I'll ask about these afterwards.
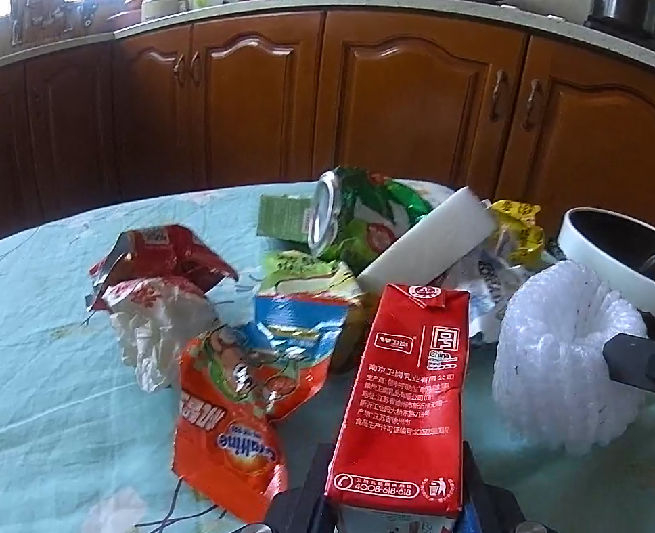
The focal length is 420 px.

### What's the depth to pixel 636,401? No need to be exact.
About 13 cm from the camera.

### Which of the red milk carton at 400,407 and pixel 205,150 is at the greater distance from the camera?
Pixel 205,150 is further away.

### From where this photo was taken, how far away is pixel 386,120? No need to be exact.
Pixel 386,120 sits about 92 cm away.

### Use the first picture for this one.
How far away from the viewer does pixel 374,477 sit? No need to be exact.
Close to 9 cm.

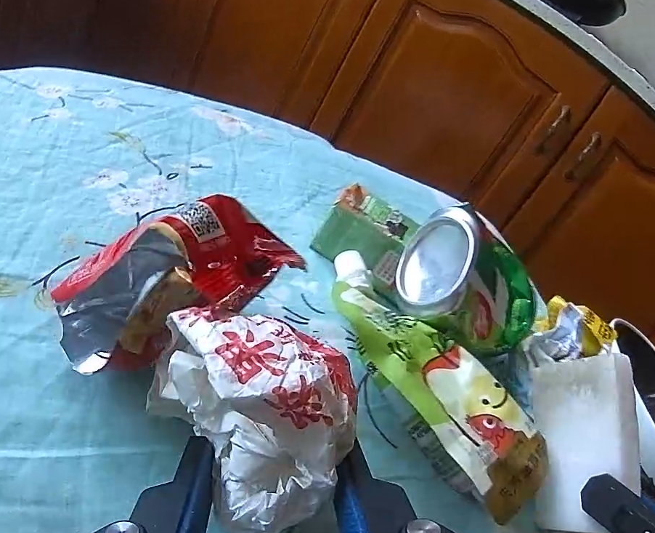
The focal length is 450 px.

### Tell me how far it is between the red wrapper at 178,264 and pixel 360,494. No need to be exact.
My estimate is 8 cm.

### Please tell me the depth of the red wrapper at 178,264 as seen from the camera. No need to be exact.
It's roughly 13 cm from the lens.

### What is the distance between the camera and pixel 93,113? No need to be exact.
The camera is 29 cm from pixel 93,113.

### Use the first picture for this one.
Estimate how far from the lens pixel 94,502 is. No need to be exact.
I'd say 16 cm.

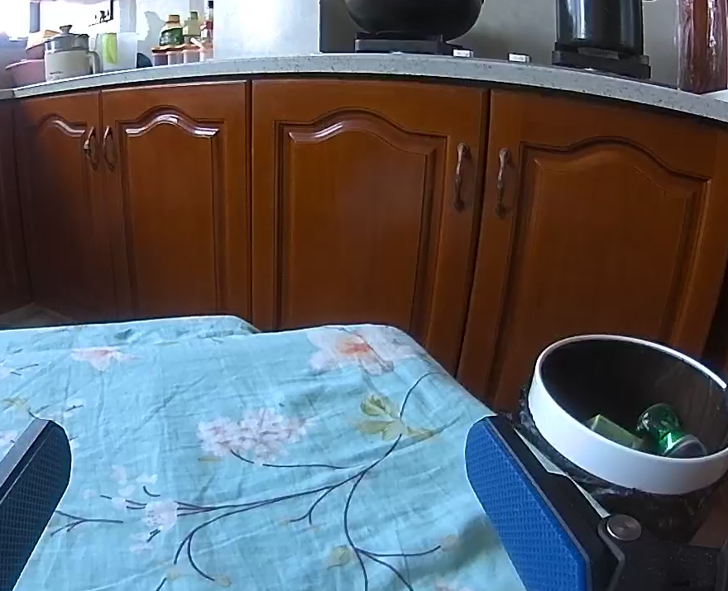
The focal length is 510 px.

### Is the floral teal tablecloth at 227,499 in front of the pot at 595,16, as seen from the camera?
Yep.

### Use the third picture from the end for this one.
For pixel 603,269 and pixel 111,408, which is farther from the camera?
It's pixel 603,269.

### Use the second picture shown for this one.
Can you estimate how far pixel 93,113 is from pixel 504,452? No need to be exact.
Estimated: 33 cm.

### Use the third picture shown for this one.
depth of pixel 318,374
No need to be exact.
It's roughly 43 cm from the lens.

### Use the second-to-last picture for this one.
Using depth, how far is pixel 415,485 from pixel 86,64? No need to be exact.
About 154 cm, straight-line.

